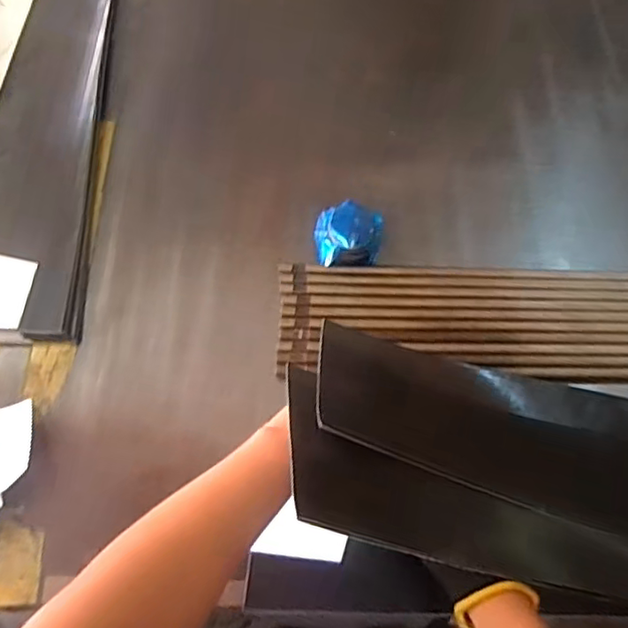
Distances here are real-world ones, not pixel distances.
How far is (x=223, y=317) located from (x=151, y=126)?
286 mm

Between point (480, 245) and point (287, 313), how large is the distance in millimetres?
241

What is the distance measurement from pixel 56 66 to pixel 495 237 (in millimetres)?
654

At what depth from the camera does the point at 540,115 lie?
2.557ft

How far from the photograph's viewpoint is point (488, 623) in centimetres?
43.1

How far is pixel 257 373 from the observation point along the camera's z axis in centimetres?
60.3

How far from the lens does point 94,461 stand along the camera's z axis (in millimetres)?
625

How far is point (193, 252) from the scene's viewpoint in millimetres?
675

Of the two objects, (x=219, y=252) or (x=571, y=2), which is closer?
(x=219, y=252)

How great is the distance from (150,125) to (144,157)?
0.05m

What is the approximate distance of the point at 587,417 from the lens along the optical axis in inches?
23.49

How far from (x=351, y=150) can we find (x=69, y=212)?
14.09 inches

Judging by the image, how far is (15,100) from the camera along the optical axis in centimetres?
78.2

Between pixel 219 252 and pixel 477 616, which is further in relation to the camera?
pixel 219 252

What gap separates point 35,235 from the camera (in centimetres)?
68.3

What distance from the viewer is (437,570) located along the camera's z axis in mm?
485

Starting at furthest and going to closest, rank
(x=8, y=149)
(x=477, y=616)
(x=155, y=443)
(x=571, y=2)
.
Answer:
(x=571, y=2) → (x=8, y=149) → (x=155, y=443) → (x=477, y=616)

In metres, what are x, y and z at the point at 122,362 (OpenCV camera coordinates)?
(-0.209, 0.050, 0.630)

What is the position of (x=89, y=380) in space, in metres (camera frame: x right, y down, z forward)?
(-0.244, 0.069, 0.628)

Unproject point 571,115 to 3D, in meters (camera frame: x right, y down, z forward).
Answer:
(0.343, -0.270, 0.778)

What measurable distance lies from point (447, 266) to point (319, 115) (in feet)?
0.80

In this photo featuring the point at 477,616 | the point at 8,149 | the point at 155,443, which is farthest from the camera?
the point at 8,149

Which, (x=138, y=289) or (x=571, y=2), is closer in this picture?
(x=138, y=289)
